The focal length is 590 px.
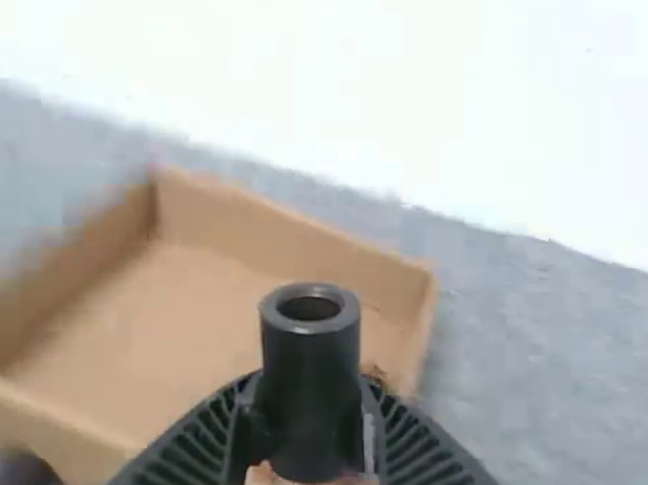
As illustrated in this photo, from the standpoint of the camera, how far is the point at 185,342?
0.275 m

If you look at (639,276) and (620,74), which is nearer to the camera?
(620,74)

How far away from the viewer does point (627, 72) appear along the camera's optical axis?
1.174 ft

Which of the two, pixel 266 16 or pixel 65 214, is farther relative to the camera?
pixel 266 16

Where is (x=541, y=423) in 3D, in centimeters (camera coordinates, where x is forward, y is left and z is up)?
(27.3, -10.2, -8.5)

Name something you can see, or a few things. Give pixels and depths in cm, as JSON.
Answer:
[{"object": "black sleeve", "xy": [308, 372], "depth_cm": 10.3}, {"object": "box", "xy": [298, 238], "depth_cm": 30.5}]

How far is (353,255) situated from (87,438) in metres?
0.153

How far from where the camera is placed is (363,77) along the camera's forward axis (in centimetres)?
39.2

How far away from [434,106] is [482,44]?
0.155 feet

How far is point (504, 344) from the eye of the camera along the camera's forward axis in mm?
316

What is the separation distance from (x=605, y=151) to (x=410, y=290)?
0.600 feet

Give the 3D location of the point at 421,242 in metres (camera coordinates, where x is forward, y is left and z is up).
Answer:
(0.388, -0.064, 0.000)

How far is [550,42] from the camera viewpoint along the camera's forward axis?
0.359m

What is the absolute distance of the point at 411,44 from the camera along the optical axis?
0.375m

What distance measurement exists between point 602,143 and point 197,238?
0.262 m

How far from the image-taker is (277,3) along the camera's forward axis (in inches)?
14.95

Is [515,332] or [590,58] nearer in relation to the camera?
[515,332]

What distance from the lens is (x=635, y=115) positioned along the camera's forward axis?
1.211 ft
